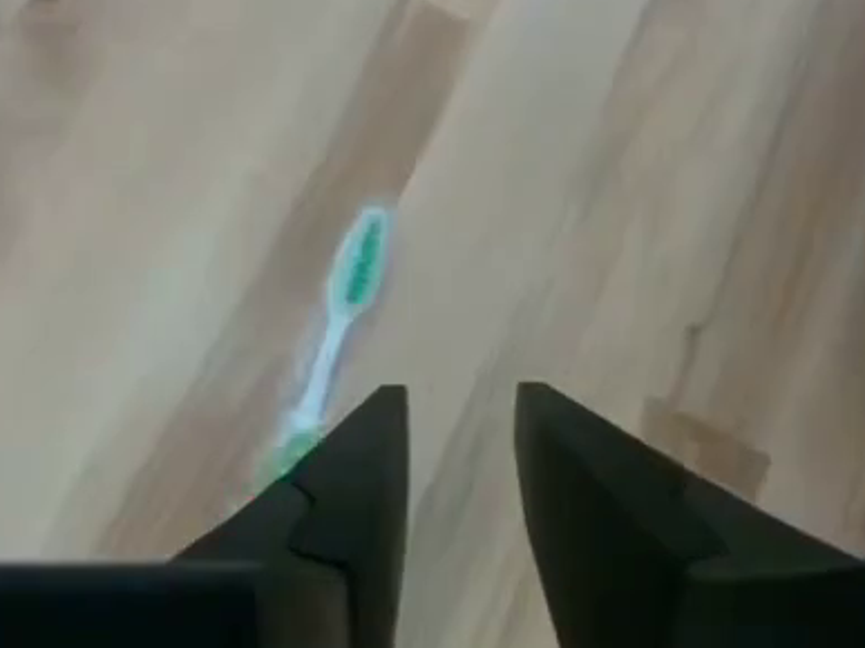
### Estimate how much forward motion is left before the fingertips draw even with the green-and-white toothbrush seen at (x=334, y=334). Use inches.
About 3.7 in.

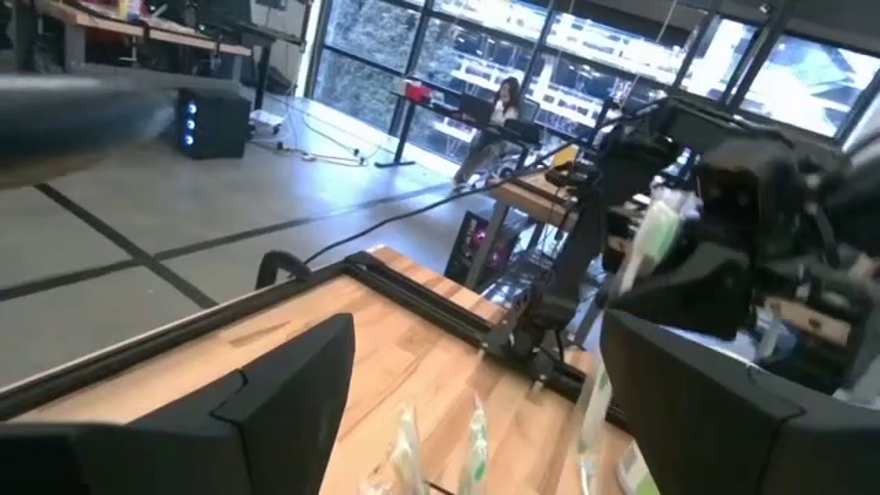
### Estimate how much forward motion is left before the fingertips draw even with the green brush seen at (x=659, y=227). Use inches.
About 7.3 in.

